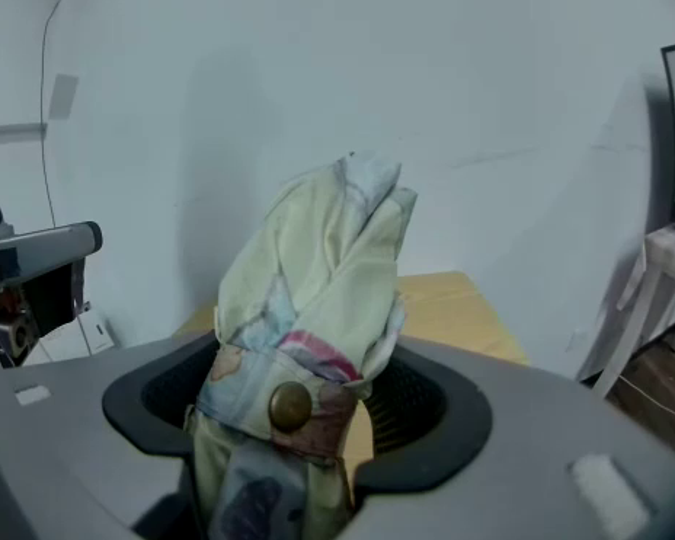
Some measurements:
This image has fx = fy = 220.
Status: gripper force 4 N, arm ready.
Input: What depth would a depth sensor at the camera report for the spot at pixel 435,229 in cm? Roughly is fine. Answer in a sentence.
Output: From where the picture was taken, the spot at pixel 435,229 is about 46 cm away.
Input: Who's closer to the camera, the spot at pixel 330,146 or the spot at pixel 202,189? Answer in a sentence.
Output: Between the spot at pixel 330,146 and the spot at pixel 202,189, the one more in the foreground is the spot at pixel 330,146.
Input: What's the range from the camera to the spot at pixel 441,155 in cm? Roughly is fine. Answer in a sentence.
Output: Relative to the camera, the spot at pixel 441,155 sits at a depth of 39 cm.
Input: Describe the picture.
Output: A bundle of folded pale fabric with a snapped strap stands between the black parts of a grey gripper, with a yellow surface and a plain pale wall behind it.
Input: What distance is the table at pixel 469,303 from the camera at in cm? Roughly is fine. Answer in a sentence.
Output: The table at pixel 469,303 is at a depth of 39 cm.
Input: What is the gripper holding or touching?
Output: A folded, pale yellow-green fabric bundle with a snap strap is between its black fingers, seemingly held by them.
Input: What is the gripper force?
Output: 4 N
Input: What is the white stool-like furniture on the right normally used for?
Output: sitting or placing things on
